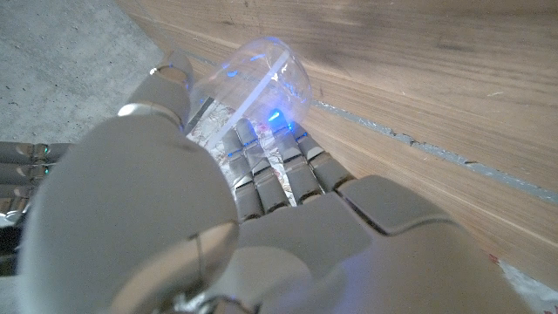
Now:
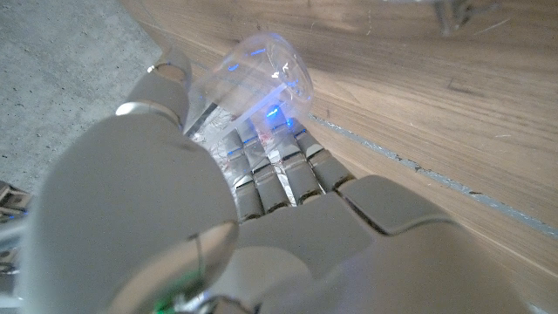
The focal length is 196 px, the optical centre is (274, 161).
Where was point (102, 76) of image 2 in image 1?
[95, 72]
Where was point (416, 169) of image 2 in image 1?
[411, 143]
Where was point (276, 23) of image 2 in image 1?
out of view
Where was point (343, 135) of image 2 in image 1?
[338, 115]
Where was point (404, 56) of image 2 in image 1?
[391, 16]
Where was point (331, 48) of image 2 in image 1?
[319, 17]
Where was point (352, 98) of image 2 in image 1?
[343, 71]
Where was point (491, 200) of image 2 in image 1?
[486, 168]
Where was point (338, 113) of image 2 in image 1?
[331, 91]
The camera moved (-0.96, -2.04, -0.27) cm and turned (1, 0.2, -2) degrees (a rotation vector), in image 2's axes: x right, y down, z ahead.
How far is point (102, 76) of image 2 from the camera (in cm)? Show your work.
Same point in image 1: (95, 72)
Lens distortion: small, but non-square pixels can throw off triangulation
Estimated depth: about 69.1 cm
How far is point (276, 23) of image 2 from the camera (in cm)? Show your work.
Same point in image 1: out of view, so can't triangulate
Estimated depth: about 22.7 cm
